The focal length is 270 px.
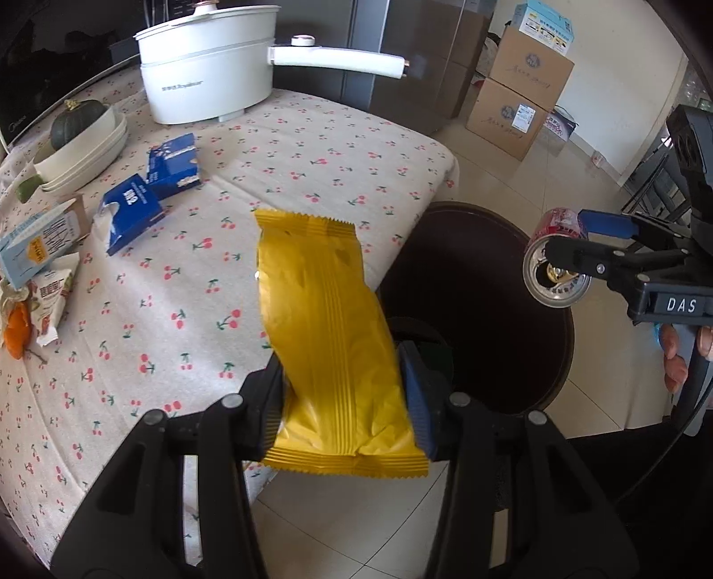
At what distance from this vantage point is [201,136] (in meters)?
0.302

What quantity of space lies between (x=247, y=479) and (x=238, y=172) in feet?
0.906

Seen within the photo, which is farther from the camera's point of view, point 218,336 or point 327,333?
point 218,336

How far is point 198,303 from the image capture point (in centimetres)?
17.3

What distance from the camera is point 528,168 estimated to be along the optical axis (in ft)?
3.294

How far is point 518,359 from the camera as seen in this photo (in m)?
0.317

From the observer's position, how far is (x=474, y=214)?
0.313 metres

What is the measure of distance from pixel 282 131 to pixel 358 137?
0.100m

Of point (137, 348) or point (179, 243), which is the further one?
point (179, 243)

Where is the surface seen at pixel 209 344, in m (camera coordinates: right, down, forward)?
(-0.087, 0.041, 0.159)

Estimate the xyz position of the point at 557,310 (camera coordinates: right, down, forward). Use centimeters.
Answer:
(26.4, 3.7, 26.4)

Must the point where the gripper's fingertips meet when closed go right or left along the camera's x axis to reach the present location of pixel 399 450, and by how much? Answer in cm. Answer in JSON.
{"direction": "right", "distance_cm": 2.2}

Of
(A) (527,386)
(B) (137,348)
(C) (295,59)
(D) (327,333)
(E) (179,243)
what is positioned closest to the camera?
(D) (327,333)

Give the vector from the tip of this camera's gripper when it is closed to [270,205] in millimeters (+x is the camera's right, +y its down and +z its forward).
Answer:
(-65, -101, 98)

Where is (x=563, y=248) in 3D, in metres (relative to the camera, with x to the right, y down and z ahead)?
(0.123, -0.018, 0.116)

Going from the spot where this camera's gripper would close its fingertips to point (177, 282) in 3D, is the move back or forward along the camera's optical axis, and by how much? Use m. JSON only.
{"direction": "forward", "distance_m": 0.049}

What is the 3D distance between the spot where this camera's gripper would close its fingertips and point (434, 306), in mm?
387

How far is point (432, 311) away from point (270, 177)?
0.377 m

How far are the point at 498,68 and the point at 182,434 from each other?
138.5 cm

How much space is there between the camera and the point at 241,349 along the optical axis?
6.27 inches

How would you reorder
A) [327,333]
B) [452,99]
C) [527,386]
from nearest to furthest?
1. [327,333]
2. [527,386]
3. [452,99]

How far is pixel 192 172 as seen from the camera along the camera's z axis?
22.4cm

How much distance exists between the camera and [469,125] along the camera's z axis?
3.439ft

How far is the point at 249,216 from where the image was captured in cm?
22.2

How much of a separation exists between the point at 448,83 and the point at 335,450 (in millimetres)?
1021

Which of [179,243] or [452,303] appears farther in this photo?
[452,303]

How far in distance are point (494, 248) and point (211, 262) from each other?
341 millimetres
